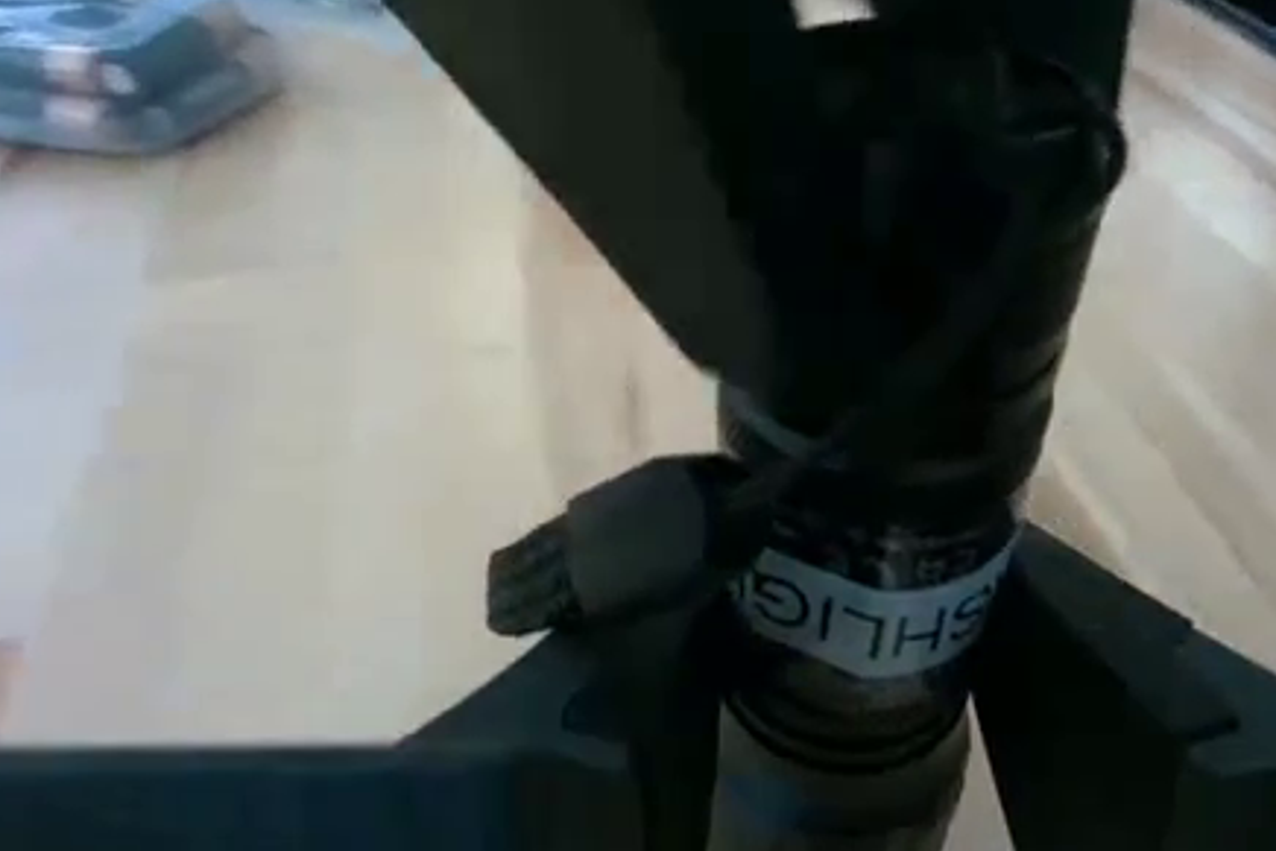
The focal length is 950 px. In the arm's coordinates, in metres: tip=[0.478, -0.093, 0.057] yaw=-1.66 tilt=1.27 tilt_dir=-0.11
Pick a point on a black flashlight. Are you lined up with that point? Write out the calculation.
Black flashlight: at (882, 548)
Where the gripper would land if lowered straight down: (808, 779)
Error right in the picture ≈ -0.002 m
Error up in the picture ≈ -0.026 m, after correcting for the viewing angle (in raw pixels, the point is above the landing spot)
Picture right, in the arm's axes = (cos(yaw), sin(yaw)) = (cos(-1.66), sin(-1.66)) = (-0.089, -0.996)
Picture up, in the arm's axes = (-sin(yaw), cos(yaw)) = (0.996, -0.089)
Move = error right * picture right + error up * picture up = -0.002 * (-0.089, -0.996) + (-0.026) * (0.996, -0.089) = (-0.026, 0.004) m
New position = tip + move = (0.478, -0.093) + (-0.026, 0.004) = (0.452, -0.089) m
Length of the move = sqrt((-0.026)^2 + 0.004^2) = 0.026 m
Lined up (within 0.02 m)? 0.026 >= 0.02, so no
